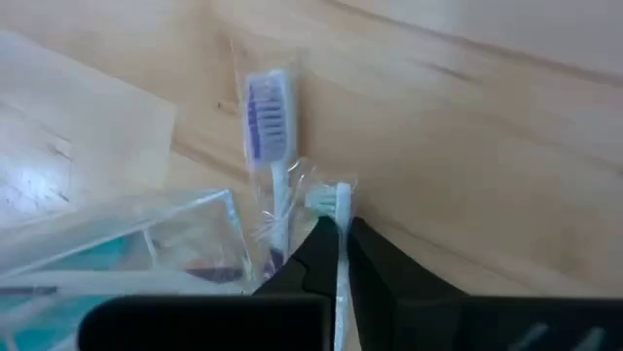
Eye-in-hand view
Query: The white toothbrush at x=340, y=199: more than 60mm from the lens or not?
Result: Yes.
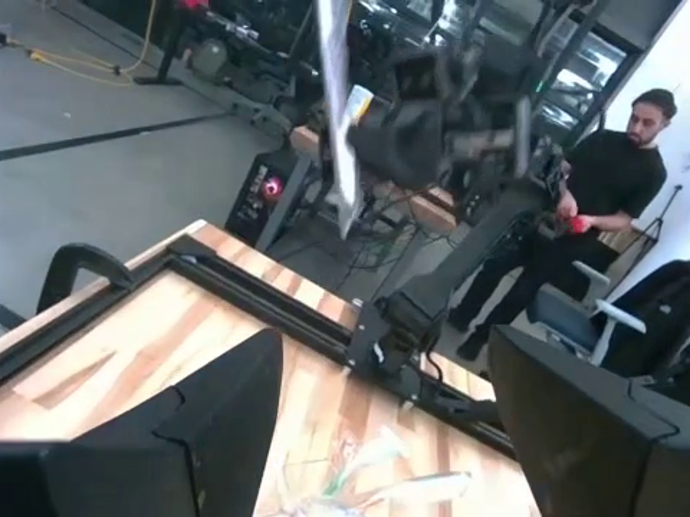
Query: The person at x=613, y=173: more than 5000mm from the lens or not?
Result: No.
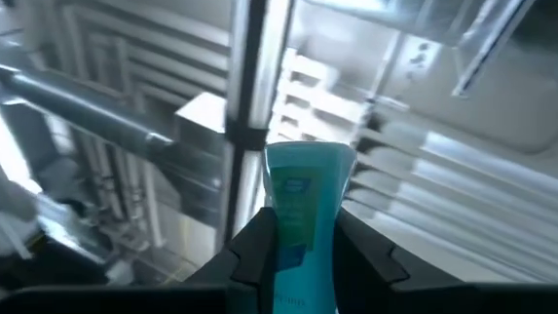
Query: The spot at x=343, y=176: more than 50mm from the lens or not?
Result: Yes.
